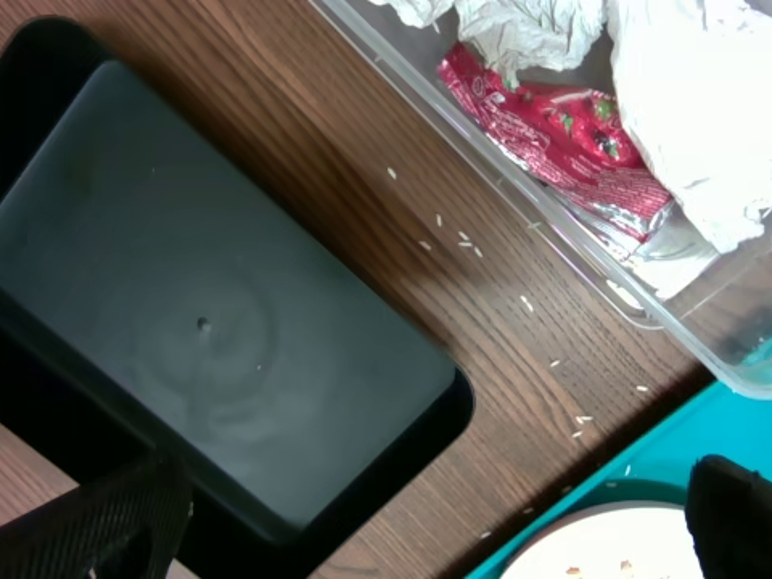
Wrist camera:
1. Would you say the black tray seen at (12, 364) is left or right of the gripper? Use a full sentence.
With respect to the fingers, the black tray is located on the left.
2. What does the arm have to do, in the gripper's frame, to bring its fingertips to the red wrapper, in centimeters? Use a full sentence.
For the tool tip to get to the red wrapper, move it 5.1cm to the right, 3.5cm up and 17.3cm forward.
3. Give me the range from the camera to the black tray. I need it in centimeters. Use a full sentence.
The range from the camera to the black tray is 29.5cm.
